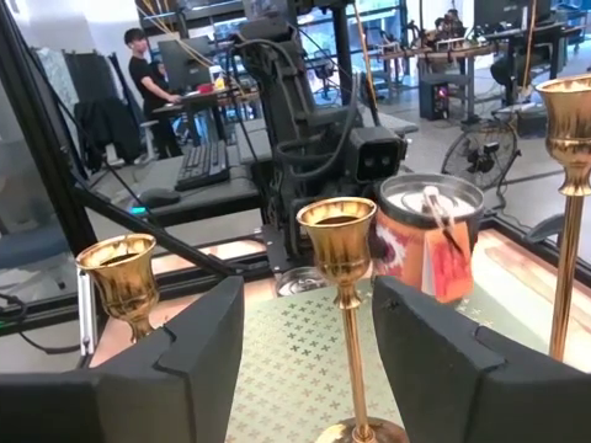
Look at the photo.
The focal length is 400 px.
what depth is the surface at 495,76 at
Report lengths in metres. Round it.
around 4.65 m

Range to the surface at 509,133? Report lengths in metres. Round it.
around 2.84 m

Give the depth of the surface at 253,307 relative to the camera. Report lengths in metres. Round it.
around 0.67 m

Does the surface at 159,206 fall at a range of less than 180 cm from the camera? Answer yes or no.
yes

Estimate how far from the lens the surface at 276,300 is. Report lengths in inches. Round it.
around 26 in

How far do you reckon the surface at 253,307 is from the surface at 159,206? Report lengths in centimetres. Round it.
around 47 cm

